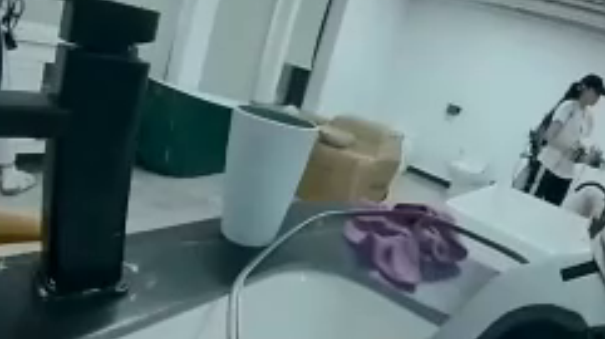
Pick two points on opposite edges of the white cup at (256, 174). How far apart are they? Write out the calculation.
Actual size: about 6.6 cm
Edges: (225, 169), (299, 181)
Size in pixels = sqrt((299 - 225)^2 + (181 - 169)^2) = 75 px
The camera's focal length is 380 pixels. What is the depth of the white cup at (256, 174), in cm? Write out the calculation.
Distance from the camera = focal length * actual size / size in pixels = 380 * 6.6 / 75 = 33.4 cm
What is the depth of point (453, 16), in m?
4.859
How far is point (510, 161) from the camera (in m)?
4.571
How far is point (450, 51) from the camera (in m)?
4.909
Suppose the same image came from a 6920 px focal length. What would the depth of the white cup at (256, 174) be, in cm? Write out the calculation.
Distance from the camera = focal length * actual size / size in pixels = 6920 * 6.6 / 75 = 609.0 cm
